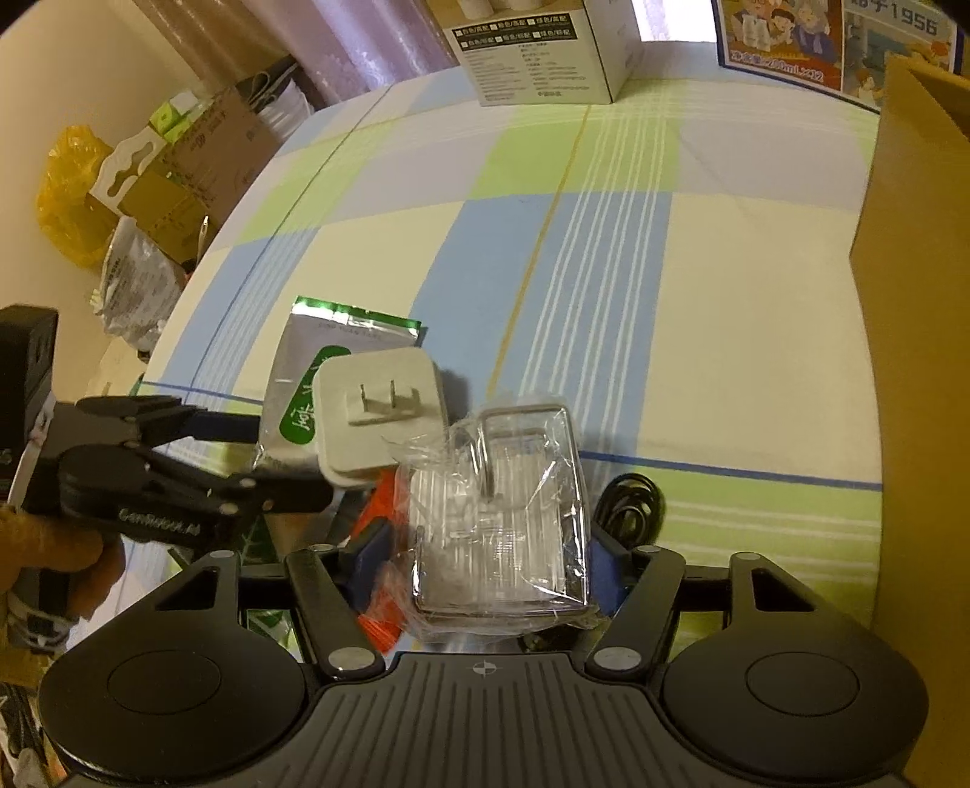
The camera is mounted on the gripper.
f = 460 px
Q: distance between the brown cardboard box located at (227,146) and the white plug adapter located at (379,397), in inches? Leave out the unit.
46
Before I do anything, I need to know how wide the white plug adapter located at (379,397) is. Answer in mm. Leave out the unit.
60
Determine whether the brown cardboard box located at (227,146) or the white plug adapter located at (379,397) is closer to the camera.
white plug adapter
